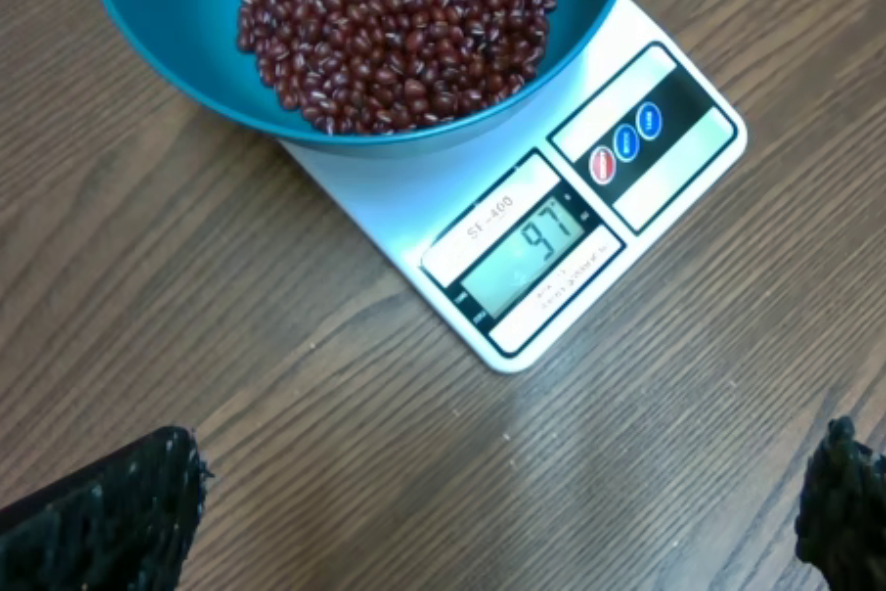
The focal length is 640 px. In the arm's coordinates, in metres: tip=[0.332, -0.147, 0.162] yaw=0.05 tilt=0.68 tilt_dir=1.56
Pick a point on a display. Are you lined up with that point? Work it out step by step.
Display: at (532, 259)
Where the gripper would land if lowered straight down: (487, 413)
Gap right in the image: about 0.017 m
Gap up in the image: about 0.061 m
Image right, in the arm's axes = (cos(yaw), sin(yaw)) = (cos(0.05), sin(0.05)) = (0.999, 0.050)
Image up, in the arm's axes = (-sin(yaw), cos(yaw)) = (-0.050, 0.999)
Move = gap right * image right + gap up * image up = 0.017 * (0.999, 0.050) + 0.061 * (-0.050, 0.999) = (0.014, 0.062) m
New position = tip + move = (0.332, -0.147) + (0.014, 0.062) = (0.346, -0.085) m
Length of the move = sqrt(0.014^2 + 0.062^2) = 0.064 m
Lined up (within 0.02 m)? 0.064 >= 0.02, so no
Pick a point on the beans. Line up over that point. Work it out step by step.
Beans: at (398, 4)
Where the gripper would land if lowered straight down: (487, 413)
Gap right in the image: about -0.038 m
Gap up in the image: about 0.149 m
Image right, in the arm's axes = (cos(yaw), sin(yaw)) = (cos(0.05), sin(0.05)) = (0.999, 0.050)
Image up, in the arm's axes = (-sin(yaw), cos(yaw)) = (-0.050, 0.999)
Move = gap right * image right + gap up * image up = -0.038 * (0.999, 0.050) + 0.149 * (-0.050, 0.999) = (-0.045, 0.147) m
New position = tip + move = (0.332, -0.147) + (-0.045, 0.147) = (0.287, 0.000) m
Length of the move = sqrt((-0.045)^2 + 0.147^2) = 0.154 m
Lined up already (within 0.02 m)? 0.154 >= 0.02, so no
